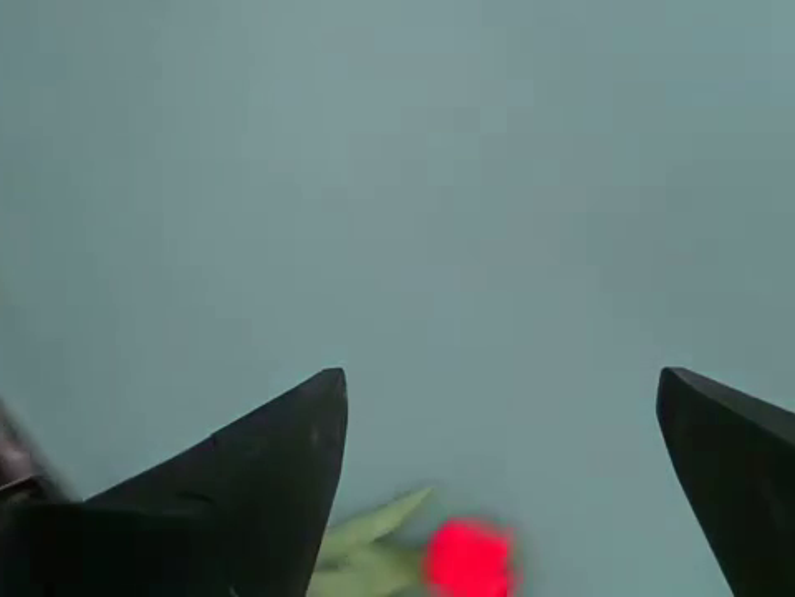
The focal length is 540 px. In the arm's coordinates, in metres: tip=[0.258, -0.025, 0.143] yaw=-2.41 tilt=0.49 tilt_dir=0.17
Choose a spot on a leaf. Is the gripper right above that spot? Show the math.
Leaf: pixel (366, 528)
Where the gripper would land: (620, 308)
Offset right in the image ≈ -0.137 m
Offset up in the image ≈ -0.135 m
Image right, in the arm's axes = (cos(yaw), sin(yaw)) = (cos(-2.41), sin(-2.41)) = (-0.744, -0.668)
Image up, in the arm's axes = (-sin(yaw), cos(yaw)) = (0.668, -0.744)
Move = offset right * image right + offset up * image up = -0.137 * (-0.744, -0.668) + (-0.135) * (0.668, -0.744) = (0.012, 0.192) m
Target = tip + move = (0.258, -0.025) + (0.012, 0.192) = (0.270, 0.167) m
Distance to move = sqrt(0.012^2 + 0.192^2) = 0.192 m
Lined up (within 0.02 m)? 0.192 >= 0.02, so no
